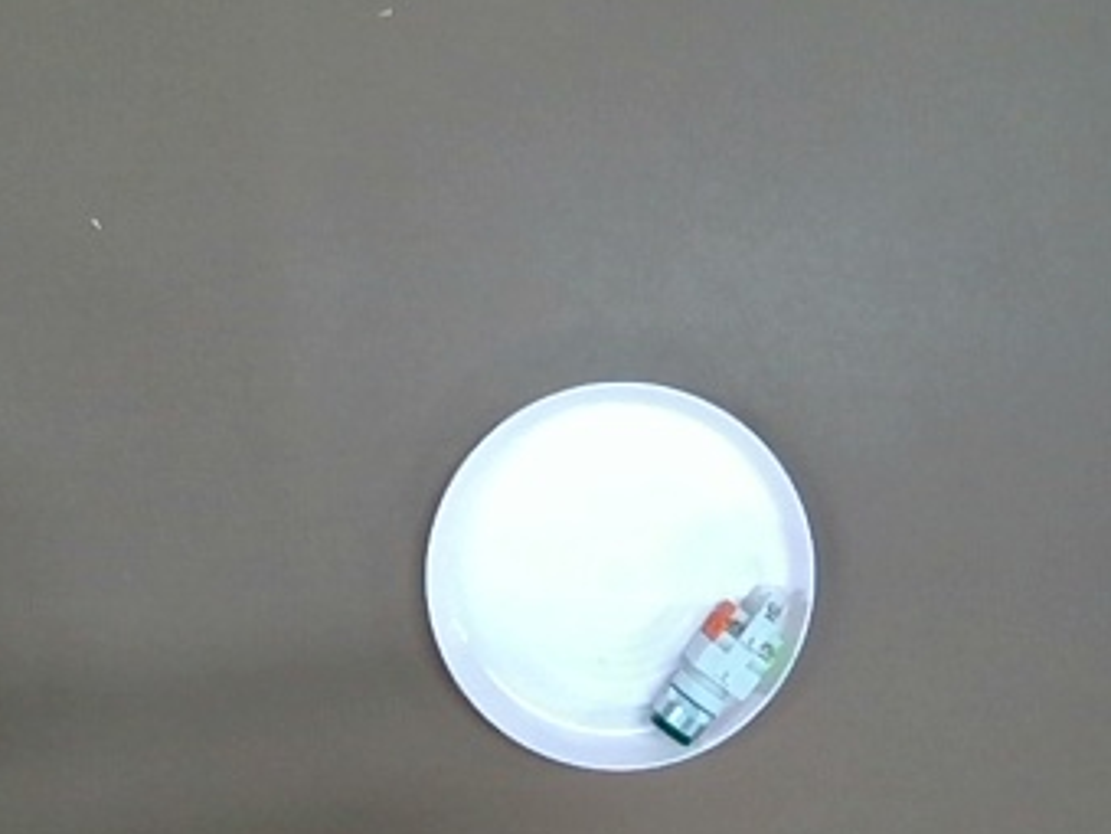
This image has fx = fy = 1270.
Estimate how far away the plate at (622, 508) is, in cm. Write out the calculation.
Real size ~ 18.5 cm
Edges: (484, 713), (759, 438)
Size in the image = sqrt((759 - 484)**2 + (713 - 438)**2) = 389 px
Distance from the camera = focal length * real size / size in the image = 1270 * 18.5 / 389 = 60.4 cm
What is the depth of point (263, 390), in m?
0.60
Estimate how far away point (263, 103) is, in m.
0.59
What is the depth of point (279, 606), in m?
0.61
